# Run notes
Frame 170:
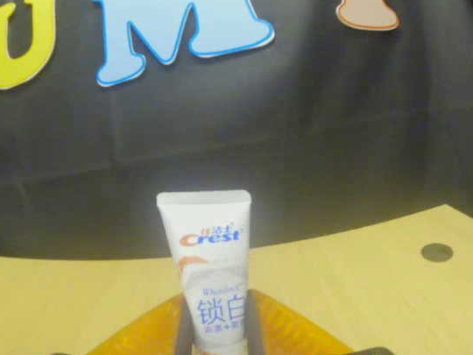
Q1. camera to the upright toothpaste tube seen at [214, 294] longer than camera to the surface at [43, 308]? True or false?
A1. false

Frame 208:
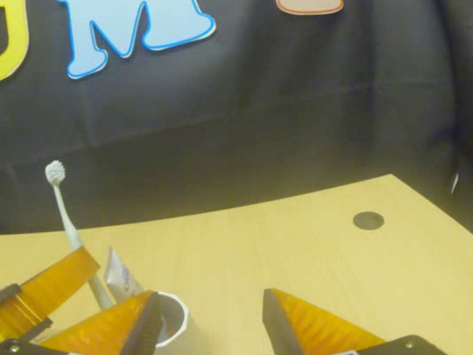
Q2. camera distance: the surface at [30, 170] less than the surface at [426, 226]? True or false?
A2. false

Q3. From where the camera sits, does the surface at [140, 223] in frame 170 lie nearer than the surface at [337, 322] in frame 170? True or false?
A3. false

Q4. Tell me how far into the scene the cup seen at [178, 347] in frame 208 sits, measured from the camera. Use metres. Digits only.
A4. 0.182

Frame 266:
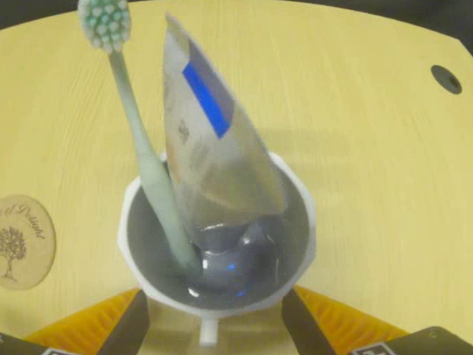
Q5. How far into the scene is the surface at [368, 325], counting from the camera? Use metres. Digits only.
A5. 0.097

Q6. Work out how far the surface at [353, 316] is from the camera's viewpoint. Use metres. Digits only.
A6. 0.107

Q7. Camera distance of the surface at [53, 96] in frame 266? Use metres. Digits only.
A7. 0.237

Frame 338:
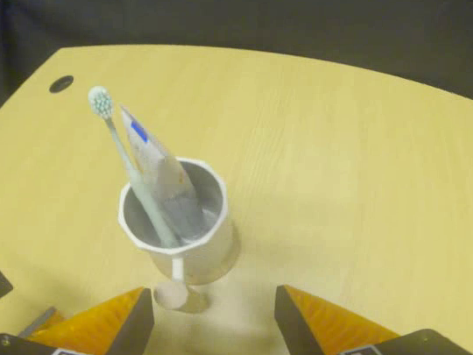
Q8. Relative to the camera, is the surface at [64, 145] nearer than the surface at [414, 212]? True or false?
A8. false

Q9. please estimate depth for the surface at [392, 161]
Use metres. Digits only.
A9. 0.314

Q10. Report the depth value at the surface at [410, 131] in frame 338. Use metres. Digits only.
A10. 0.341

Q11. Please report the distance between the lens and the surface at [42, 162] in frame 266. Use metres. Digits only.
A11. 0.205

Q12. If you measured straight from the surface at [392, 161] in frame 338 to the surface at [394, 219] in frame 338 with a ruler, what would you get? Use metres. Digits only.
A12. 0.083

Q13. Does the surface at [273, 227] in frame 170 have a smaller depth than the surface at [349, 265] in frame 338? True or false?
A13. false

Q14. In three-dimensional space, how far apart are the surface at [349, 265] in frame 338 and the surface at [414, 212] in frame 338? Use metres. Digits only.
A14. 0.106

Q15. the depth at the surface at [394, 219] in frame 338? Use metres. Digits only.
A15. 0.273

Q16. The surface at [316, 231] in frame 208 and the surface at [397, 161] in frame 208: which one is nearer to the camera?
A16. surface at [316, 231] in frame 208

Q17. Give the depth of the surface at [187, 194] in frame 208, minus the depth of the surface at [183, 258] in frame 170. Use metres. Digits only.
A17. 0.485

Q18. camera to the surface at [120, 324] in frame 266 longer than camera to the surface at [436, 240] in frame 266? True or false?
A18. false

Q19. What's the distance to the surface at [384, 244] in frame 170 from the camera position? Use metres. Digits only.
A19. 0.385

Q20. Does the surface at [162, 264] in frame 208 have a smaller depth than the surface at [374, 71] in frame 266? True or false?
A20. false

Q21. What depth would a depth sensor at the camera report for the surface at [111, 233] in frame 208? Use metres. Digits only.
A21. 0.503

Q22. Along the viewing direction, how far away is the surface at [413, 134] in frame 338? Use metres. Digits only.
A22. 0.338

